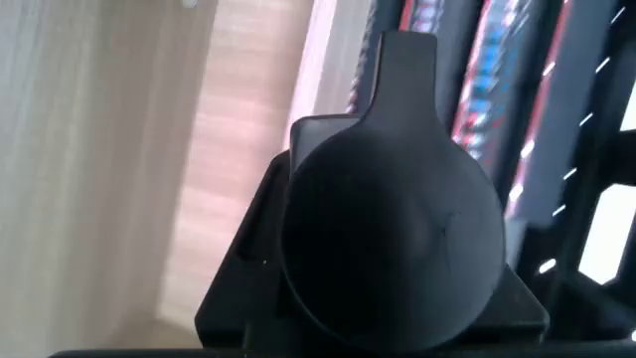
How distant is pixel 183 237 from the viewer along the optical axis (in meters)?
0.568

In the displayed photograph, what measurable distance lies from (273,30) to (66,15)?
0.260 meters

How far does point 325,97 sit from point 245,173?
0.201 metres

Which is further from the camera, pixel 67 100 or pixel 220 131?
pixel 220 131

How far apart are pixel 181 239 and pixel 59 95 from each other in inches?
11.66

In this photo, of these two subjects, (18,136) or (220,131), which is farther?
(220,131)

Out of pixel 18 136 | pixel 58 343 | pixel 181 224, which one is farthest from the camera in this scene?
pixel 181 224

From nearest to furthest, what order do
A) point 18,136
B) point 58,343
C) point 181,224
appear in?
point 18,136 → point 58,343 → point 181,224

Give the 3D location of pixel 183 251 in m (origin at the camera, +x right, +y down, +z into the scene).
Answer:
(-0.236, 0.133, 0.573)

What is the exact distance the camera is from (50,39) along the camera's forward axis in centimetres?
33.5

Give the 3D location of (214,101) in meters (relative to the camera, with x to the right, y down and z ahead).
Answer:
(-0.167, -0.121, 0.531)

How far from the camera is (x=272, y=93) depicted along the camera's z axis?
50.7cm

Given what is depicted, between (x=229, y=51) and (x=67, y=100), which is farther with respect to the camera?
(x=229, y=51)

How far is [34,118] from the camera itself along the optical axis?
0.341m

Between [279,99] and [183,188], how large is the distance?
227mm

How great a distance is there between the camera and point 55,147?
0.368 meters

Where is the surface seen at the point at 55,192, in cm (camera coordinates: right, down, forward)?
(-31.0, 2.0, 38.3)

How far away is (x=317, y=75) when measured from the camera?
360 millimetres

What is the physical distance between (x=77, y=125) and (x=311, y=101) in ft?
0.920

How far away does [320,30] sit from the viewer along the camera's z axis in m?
0.356

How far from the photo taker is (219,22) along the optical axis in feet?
1.716

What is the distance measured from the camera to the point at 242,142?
1.707ft

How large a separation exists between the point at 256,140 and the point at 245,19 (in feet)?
0.627
